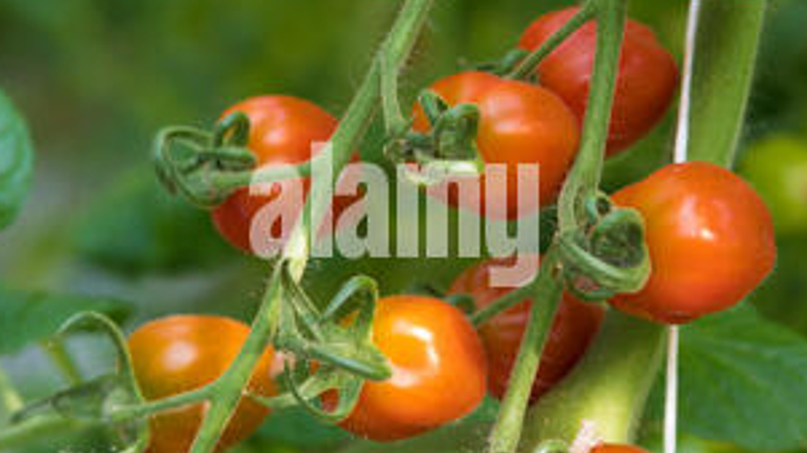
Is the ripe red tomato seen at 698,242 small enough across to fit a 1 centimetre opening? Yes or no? No.
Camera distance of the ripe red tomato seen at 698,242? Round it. 38 centimetres.
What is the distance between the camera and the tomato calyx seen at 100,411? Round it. 38 centimetres.
